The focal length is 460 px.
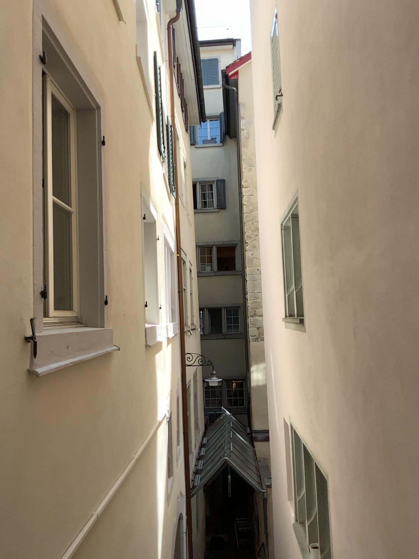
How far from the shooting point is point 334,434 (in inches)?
137

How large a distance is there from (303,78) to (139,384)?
3027 millimetres

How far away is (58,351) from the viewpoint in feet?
7.31

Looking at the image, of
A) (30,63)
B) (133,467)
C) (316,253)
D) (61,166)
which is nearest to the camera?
(30,63)

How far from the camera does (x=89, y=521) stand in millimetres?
2660

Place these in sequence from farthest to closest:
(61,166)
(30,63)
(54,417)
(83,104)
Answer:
(83,104) > (61,166) > (54,417) > (30,63)

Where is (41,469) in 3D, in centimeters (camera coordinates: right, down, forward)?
(-73, 83, 201)

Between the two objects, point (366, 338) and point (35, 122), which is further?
point (366, 338)

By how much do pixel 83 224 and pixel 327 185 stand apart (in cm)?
176

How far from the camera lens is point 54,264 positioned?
2.71 m

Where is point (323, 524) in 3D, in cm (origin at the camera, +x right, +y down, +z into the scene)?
(95, 208, 394)

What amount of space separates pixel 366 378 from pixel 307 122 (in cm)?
230

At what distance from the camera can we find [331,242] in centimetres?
337

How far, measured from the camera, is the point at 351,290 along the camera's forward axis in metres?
2.94

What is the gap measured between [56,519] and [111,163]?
2.42m

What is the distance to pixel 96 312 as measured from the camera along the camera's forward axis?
3.16 metres

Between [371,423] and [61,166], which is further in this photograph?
[61,166]

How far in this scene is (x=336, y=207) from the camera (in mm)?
3184

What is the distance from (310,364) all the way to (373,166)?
2.50 m

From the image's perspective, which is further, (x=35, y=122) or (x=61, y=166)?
(x=61, y=166)

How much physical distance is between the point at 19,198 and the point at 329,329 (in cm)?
249

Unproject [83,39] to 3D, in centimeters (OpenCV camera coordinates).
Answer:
(-80, -149, 291)

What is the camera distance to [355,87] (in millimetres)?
2641
